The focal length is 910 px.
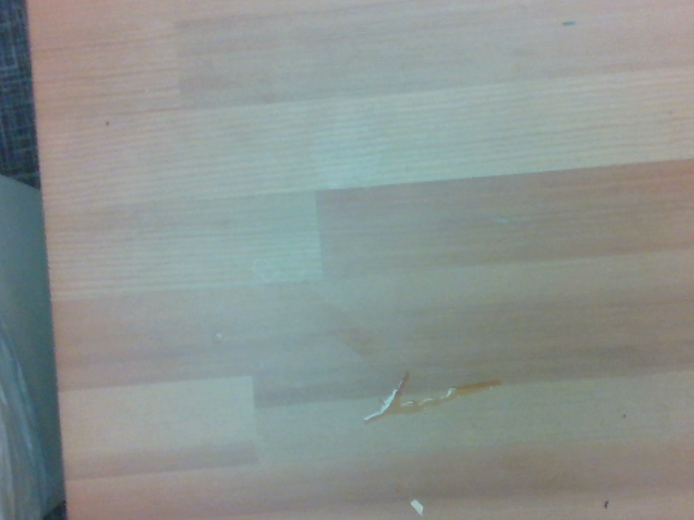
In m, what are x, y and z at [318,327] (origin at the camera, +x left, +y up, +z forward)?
(0.012, -0.028, 0.382)

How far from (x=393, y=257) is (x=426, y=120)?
59mm

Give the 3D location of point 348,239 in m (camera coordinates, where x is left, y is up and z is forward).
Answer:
(-0.001, 0.009, 0.382)

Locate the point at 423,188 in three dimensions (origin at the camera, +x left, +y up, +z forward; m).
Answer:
(-0.032, 0.030, 0.381)

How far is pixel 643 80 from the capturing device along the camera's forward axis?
377mm

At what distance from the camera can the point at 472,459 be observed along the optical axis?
1.242ft

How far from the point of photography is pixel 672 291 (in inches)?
14.81

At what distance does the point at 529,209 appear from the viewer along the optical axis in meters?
0.378

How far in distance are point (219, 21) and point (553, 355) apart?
0.198 meters

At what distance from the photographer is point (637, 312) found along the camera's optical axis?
37.7 cm

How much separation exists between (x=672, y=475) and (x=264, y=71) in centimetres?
24.0

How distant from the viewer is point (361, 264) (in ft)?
1.251

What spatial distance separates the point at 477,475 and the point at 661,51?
194mm

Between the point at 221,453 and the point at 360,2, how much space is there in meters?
0.198

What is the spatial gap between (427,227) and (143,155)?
123 millimetres

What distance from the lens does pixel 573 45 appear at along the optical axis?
0.378m

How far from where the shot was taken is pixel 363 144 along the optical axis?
38.2 cm

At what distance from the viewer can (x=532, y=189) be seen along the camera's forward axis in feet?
1.242
